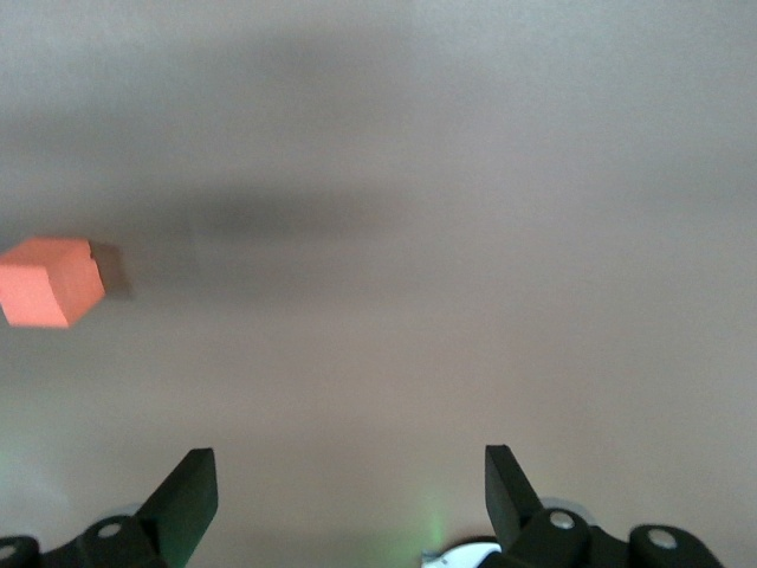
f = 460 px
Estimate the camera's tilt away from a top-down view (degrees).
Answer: 30
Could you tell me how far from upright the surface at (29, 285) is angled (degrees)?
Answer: 85
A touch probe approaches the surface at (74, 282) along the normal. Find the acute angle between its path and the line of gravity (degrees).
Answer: 90
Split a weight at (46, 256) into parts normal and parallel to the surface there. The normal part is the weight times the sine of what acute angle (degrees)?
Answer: 2
